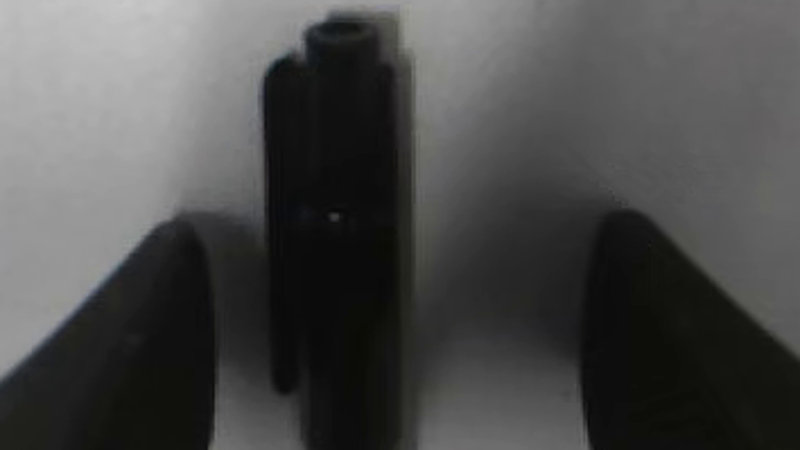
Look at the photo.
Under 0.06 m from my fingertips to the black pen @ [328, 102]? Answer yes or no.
Yes.
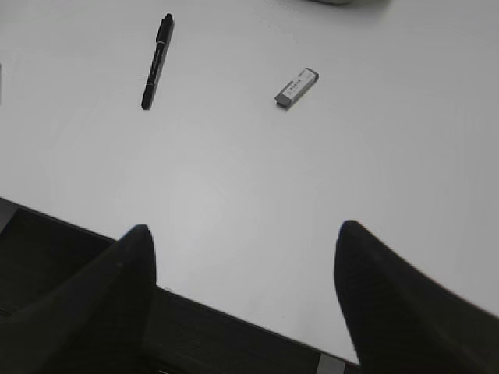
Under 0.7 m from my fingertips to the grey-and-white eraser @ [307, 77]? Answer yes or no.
Yes.
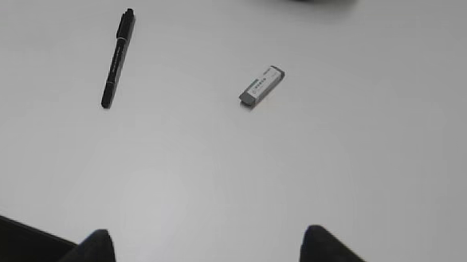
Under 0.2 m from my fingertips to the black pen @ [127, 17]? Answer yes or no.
No.
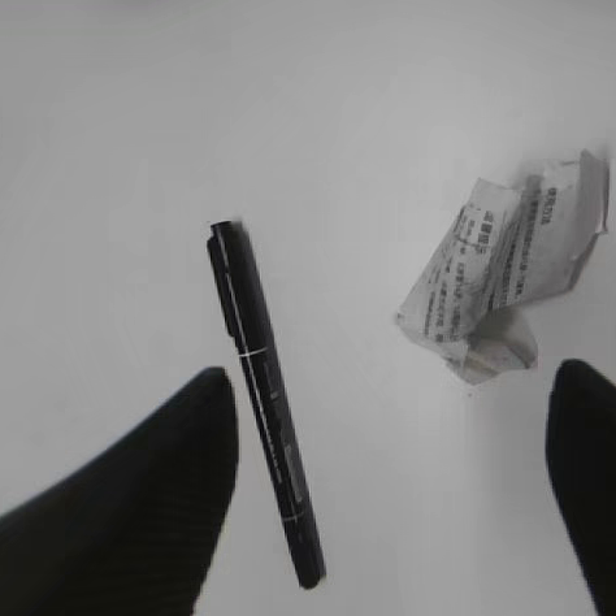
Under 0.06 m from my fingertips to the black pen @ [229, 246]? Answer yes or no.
No.
